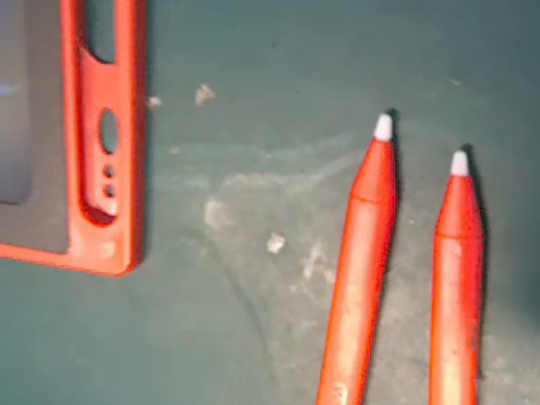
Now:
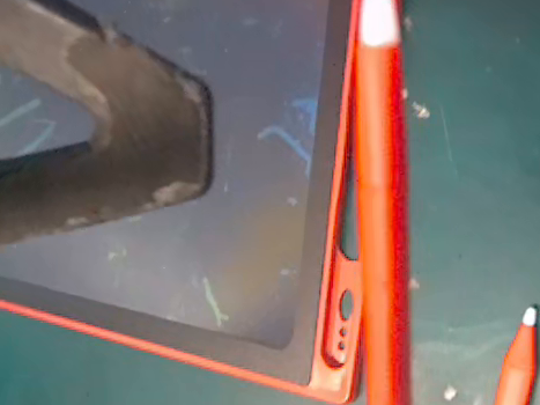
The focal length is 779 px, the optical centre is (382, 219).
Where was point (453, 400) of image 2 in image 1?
[281, 253]
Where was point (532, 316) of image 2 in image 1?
[387, 127]
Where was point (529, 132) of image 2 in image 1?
out of view
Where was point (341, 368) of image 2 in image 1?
[113, 224]
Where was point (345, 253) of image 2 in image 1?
[94, 53]
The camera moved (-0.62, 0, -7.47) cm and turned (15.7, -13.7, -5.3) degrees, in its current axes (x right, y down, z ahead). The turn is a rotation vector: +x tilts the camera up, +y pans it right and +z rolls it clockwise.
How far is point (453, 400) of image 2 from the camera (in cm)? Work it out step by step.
Match in image 1: (281, 253)
Lens distortion: small, but non-square pixels can throw off triangulation
Estimated depth ≈ 22.7 cm
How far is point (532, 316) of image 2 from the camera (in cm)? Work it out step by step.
Match in image 1: (387, 127)
Lens distortion: small, but non-square pixels can throw off triangulation
Estimated depth ≈ 21.5 cm
